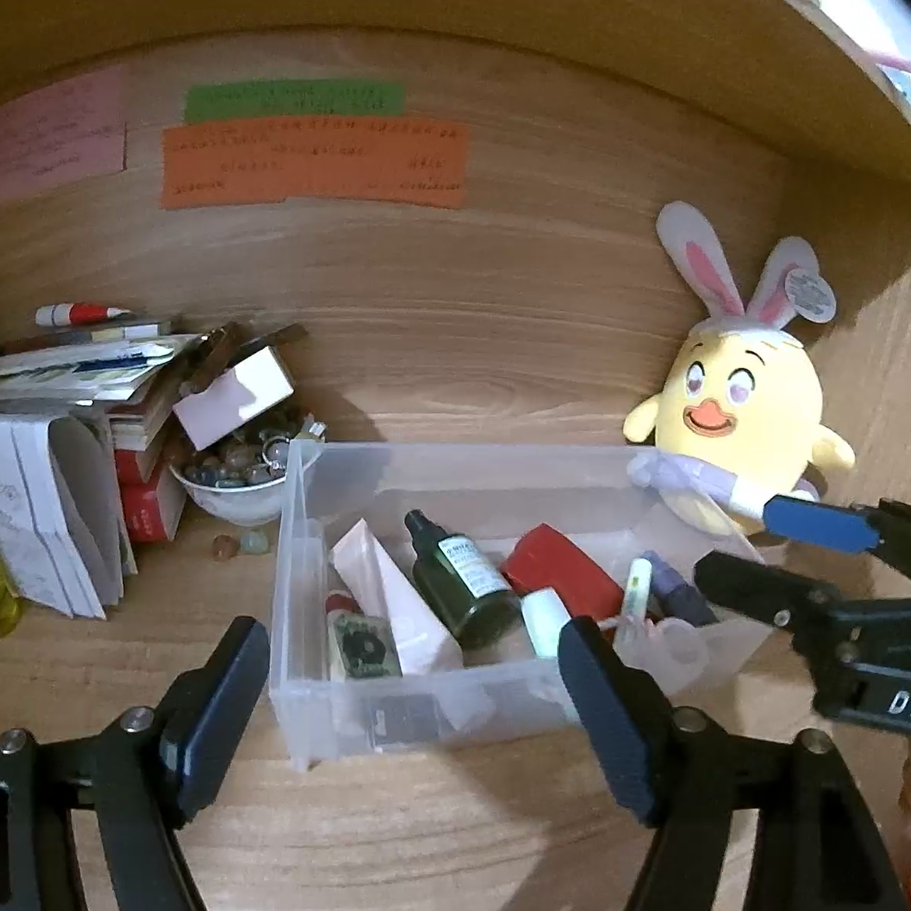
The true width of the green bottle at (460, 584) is 1.5 in.
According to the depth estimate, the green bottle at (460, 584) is 9.4 in from the camera.
